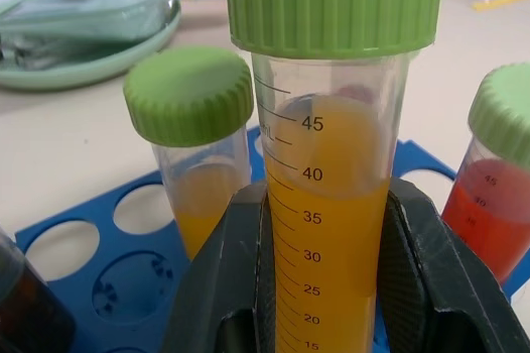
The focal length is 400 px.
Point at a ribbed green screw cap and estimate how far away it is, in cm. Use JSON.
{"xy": [328, 5], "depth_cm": 5.4}
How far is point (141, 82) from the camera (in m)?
0.104
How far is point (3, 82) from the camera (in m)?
0.310
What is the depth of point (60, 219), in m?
0.165
